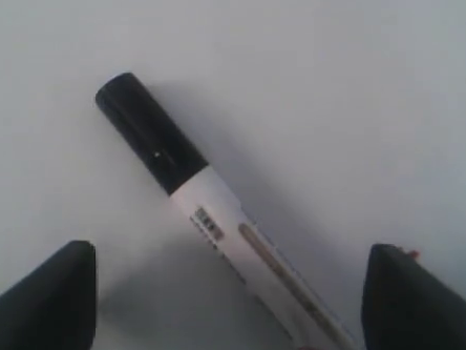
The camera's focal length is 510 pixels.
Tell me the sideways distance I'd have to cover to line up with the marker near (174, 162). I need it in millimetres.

17 mm left to line up with the marker near (174, 162).

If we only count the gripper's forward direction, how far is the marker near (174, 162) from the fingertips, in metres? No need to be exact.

Looks like 0.03 m.

